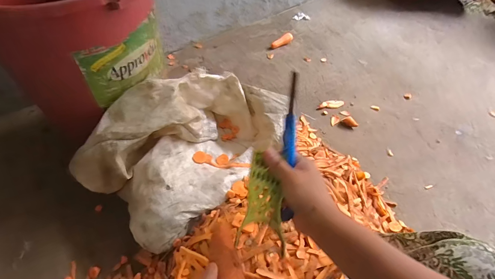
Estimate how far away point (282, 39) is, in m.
1.361
